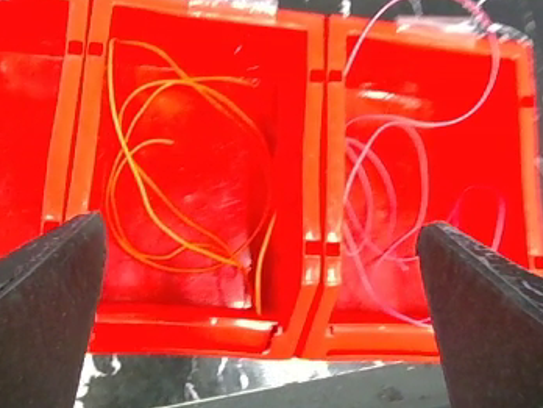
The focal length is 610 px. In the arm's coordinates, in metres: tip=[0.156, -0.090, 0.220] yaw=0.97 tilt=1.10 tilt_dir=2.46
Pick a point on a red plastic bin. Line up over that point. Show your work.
Red plastic bin: at (203, 311)
Going straight down, the gripper lands at: (207, 273)
Error right in the picture ≈ -0.003 m
Error up in the picture ≈ -0.022 m
Picture right, in the arm's axes = (cos(yaw), sin(yaw)) = (cos(0.97), sin(0.97)) = (0.565, 0.825)
Picture up, in the arm's axes = (-sin(yaw), cos(yaw)) = (-0.825, 0.565)
Move = error right · picture right + error up · picture up = -0.003 · (0.565, 0.825) + (-0.022) · (-0.825, 0.565) = (0.016, -0.015) m
Goal = tip + move = (0.156, -0.090) + (0.016, -0.015) = (0.172, -0.105) m
Distance to move = √(0.016² + (-0.015)²) = 0.022 m
Already lined up (within 0.02 m)? 0.022 ≥ 0.02, so no
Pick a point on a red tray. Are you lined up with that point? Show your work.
Red tray: at (415, 72)
Going straight down, the gripper lands at: (207, 273)
Error right in the picture ≈ 0.118 m
Error up in the picture ≈ 0.118 m
Picture right, in the arm's axes = (cos(yaw), sin(yaw)) = (cos(0.97), sin(0.97)) = (0.565, 0.825)
Picture up, in the arm's axes = (-sin(yaw), cos(yaw)) = (-0.825, 0.565)
Move = error right · picture right + error up · picture up = 0.118 · (0.565, 0.825) + 0.118 · (-0.825, 0.565) = (-0.031, 0.164) m
Goal = tip + move = (0.156, -0.090) + (-0.031, 0.164) = (0.125, 0.074) m
Distance to move = √((-0.031)² + 0.164²) = 0.167 m
Lined up (within 0.02 m)? 0.167 ≥ 0.02, so no
